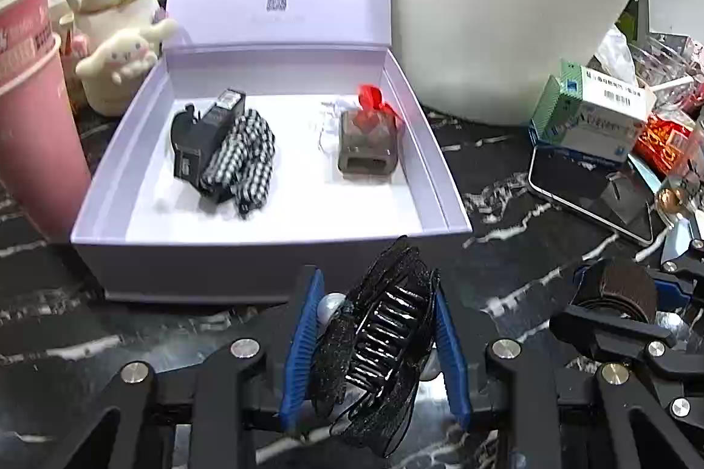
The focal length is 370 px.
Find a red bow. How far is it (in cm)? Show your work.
Pixel: (370, 98)
Edges: (358, 91), (397, 113)
Size in the image = √((397 − 358)² + (113 − 91)²) = 45 px
Physical size ≈ 3.8 cm
Distance from the camera = focal length × physical size ÷ size in the image = 370 × 3.8 ÷ 45 = 31.2 cm
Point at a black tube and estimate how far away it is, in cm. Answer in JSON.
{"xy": [206, 135], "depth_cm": 23.7}
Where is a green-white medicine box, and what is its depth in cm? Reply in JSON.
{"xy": [591, 122], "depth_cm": 32.9}
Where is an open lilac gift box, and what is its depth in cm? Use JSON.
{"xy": [276, 263], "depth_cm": 18.4}
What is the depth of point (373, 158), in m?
0.274
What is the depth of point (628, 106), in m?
0.314
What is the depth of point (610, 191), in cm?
32.8
